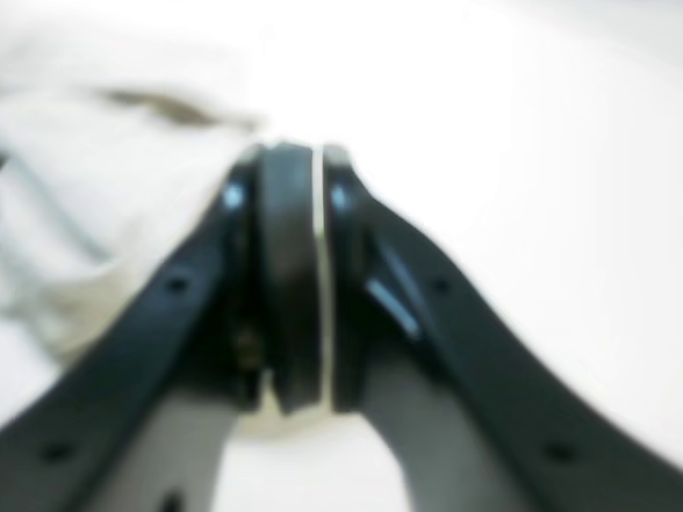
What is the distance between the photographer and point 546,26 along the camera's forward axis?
18.18 inches

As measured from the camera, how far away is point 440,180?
0.381 m

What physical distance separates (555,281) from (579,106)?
139 millimetres

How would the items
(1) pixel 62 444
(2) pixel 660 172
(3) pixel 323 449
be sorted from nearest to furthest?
(1) pixel 62 444 < (3) pixel 323 449 < (2) pixel 660 172

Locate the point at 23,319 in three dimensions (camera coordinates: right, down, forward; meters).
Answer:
(-0.153, 0.031, 0.300)

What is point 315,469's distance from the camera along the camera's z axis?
29.1cm

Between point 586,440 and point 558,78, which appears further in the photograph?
point 558,78

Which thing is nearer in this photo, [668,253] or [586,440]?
[586,440]

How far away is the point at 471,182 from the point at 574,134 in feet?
0.286

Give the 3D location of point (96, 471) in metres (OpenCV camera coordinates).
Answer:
(-0.022, 0.019, 0.056)

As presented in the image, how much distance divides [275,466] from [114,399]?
0.778 ft

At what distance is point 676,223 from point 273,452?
0.910ft

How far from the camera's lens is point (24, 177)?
1.056 feet

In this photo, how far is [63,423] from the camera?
0.062 m

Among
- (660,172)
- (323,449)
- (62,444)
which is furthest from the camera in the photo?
(660,172)

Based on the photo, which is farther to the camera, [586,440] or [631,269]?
[631,269]

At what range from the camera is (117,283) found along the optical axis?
0.303 metres

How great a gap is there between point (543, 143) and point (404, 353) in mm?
357

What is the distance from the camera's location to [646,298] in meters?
0.364

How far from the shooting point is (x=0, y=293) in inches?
11.93

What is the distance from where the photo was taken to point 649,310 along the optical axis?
0.361 m

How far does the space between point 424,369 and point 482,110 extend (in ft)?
1.186

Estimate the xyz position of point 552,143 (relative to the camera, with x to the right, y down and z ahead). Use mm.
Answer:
(134, -72, 410)
